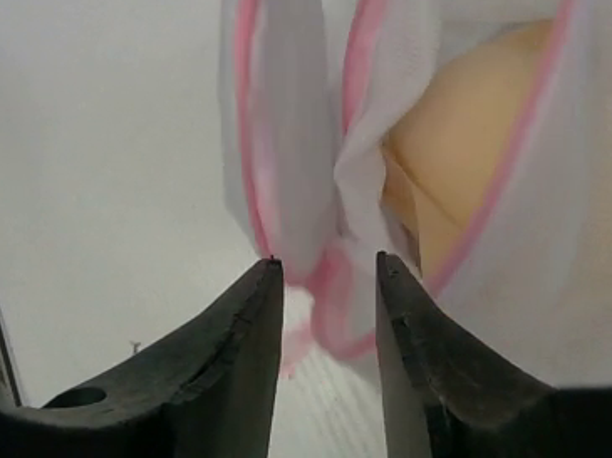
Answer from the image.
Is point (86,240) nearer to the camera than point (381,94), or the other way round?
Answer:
point (381,94)
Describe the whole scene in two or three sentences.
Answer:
A dark two-jawed gripper reaches in from the bottom of a slightly blurry view. In front of it, a thin whitish fabric with pink edging lies in folds, with something smooth and beige or tan showing among them. The surface on the left is plain and pale.
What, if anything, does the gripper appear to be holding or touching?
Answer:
Its jaws are open around or just above the edge of a pink-trimmed white fabric, and it doesn't clearly have a grip on anything.
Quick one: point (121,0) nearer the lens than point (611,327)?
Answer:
no
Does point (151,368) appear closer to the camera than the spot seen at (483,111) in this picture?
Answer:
yes
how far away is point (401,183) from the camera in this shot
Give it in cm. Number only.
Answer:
28.1
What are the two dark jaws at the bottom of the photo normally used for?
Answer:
Gripping and picking up objects
